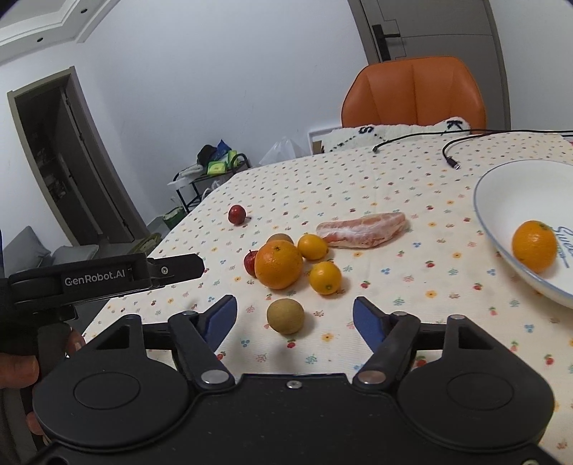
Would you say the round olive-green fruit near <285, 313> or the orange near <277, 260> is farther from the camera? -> The orange is farther.
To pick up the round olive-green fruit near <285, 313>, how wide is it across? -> roughly 2.6 cm
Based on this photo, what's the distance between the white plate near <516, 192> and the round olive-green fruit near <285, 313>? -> Around 24.4 cm.
